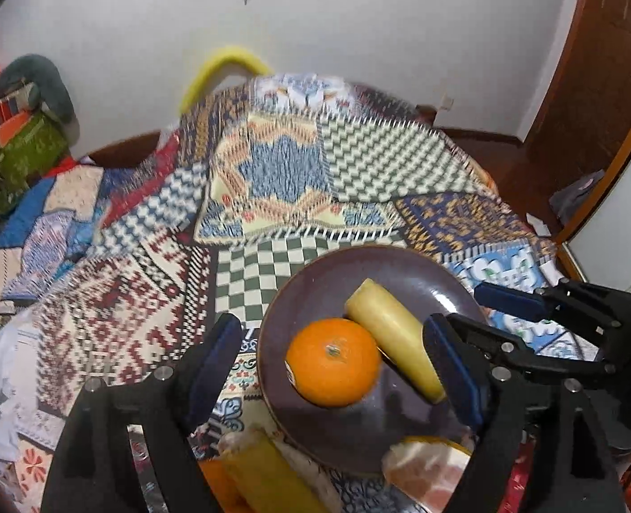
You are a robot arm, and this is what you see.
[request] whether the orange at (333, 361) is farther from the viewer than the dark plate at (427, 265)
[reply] no
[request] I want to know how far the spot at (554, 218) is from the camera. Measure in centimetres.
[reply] around 119.9 cm
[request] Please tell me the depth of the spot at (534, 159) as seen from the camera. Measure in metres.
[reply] around 1.518 m
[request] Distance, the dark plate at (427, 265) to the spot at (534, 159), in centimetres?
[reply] around 215.9 cm
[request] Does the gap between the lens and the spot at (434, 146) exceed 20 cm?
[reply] yes
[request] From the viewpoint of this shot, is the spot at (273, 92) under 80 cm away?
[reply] yes
